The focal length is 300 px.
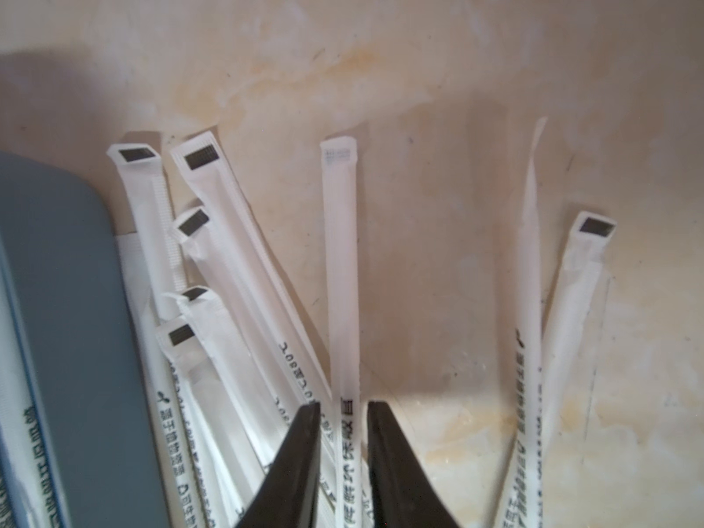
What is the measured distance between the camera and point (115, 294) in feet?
0.340

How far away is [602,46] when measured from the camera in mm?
96

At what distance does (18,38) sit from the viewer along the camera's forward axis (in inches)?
3.86

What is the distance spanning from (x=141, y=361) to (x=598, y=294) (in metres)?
0.171

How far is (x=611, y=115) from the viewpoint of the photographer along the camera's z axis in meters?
0.099

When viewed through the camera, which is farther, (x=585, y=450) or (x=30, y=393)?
(x=585, y=450)

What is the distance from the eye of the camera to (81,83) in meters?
0.100

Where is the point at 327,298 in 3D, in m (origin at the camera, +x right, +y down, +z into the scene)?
(-0.010, 0.012, 0.109)

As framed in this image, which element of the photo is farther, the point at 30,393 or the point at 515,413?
the point at 515,413

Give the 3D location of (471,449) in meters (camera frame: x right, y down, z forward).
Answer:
(0.045, 0.066, 0.116)

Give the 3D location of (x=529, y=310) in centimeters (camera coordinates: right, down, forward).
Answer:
(6.2, 1.5, 10.8)

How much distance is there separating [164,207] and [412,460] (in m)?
0.109

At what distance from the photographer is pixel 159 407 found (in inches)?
4.50

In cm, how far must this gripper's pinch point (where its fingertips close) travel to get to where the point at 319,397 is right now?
2.1

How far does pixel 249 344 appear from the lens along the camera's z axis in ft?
0.366

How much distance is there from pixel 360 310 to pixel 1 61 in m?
0.155

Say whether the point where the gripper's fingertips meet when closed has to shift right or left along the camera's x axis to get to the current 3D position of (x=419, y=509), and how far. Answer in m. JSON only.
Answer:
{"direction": "right", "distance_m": 0.018}

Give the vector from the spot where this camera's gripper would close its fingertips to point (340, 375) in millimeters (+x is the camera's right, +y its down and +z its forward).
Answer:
(0, -10, 18)

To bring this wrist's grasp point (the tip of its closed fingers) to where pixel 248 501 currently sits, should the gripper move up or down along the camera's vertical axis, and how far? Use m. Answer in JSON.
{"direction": "down", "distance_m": 0.040}

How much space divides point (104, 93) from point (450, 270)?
13.6 centimetres

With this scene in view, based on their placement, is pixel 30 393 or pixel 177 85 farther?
pixel 177 85

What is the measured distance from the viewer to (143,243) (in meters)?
0.104

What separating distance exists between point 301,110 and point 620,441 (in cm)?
16.0

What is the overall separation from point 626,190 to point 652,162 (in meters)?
0.011

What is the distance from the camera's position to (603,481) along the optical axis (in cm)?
11.7
